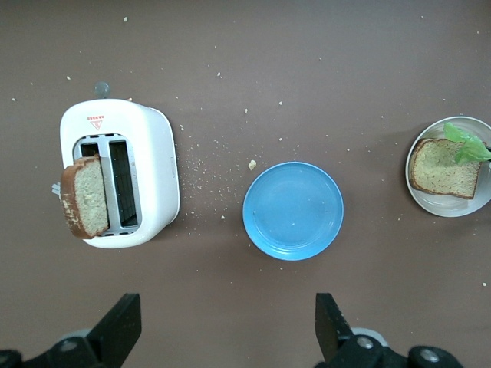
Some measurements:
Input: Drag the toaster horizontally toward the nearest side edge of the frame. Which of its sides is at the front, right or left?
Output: Left
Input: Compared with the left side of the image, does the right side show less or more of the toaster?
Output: Less
